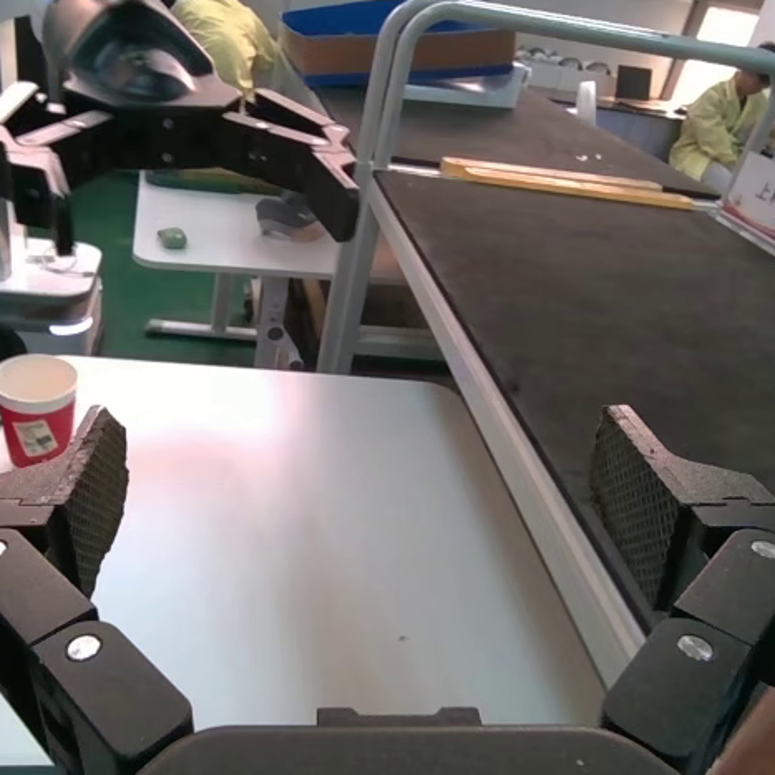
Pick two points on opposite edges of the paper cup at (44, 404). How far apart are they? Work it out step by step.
True size ~ 7.7 cm
Edges: (0, 417), (75, 396)
Apparent size = sqrt((75 - 0)**2 + (417 - 396)**2) = 78 px
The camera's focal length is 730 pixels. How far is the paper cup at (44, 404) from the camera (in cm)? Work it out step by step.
Depth = focal length * true size / apparent size = 730 * 7.7 / 78 = 72.1 cm
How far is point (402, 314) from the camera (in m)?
1.395
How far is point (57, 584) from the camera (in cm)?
9.2
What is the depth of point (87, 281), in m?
2.428
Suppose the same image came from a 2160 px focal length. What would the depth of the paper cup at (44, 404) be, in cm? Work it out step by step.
Depth = focal length * true size / apparent size = 2160 * 7.7 / 78 = 213.2 cm
